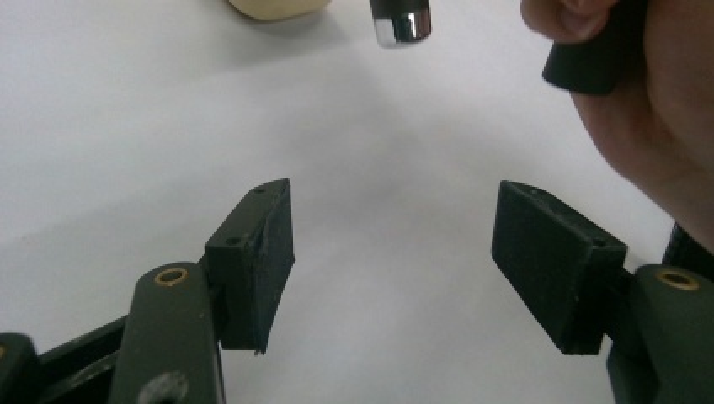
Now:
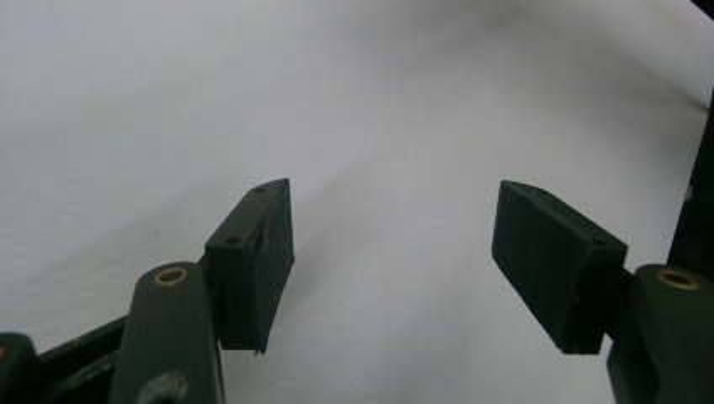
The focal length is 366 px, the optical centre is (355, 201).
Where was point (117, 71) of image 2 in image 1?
[26, 223]
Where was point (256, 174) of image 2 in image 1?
hidden
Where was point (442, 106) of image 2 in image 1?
[393, 253]
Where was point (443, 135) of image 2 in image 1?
[391, 289]
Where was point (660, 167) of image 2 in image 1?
hidden
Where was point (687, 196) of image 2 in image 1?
hidden
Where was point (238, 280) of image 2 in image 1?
on the gripper
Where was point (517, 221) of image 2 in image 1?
on the gripper
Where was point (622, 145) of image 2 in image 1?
hidden
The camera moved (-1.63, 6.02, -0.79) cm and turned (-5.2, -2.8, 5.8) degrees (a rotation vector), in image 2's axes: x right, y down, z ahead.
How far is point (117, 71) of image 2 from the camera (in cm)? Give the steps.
Same point in image 1: (26, 223)
Lens distortion: small
With the camera's turn undone = (26, 223) rotated by (5.2, 2.8, -5.8) degrees = (61, 220)
Shift in y = 220 − 71 = 149 px
Pixels from centre = 220 − 201 = 19 px
Depth = (focal length × move down − pixels from centre × move ahead) ÷ shift = (366 × 6.02 − 19 × (-0.79)) ÷ 149 = (2203.32 − (-15.01)) ÷ 149 = 2218.33 ÷ 149 = 14.9 cm
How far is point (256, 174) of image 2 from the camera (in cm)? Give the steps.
Same point in image 1: hidden, so can't triangulate
Depth by eye ≈ 14.8 cm
